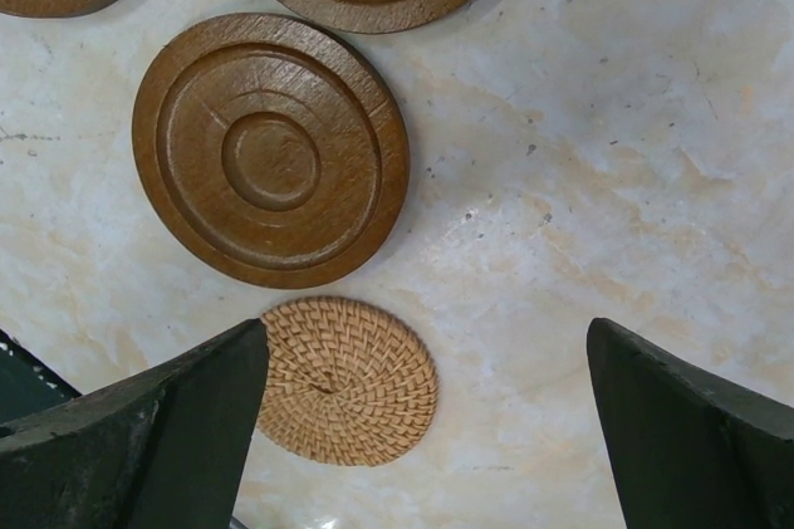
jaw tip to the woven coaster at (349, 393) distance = 129 millimeters.
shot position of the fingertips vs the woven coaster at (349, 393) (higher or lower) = Higher.
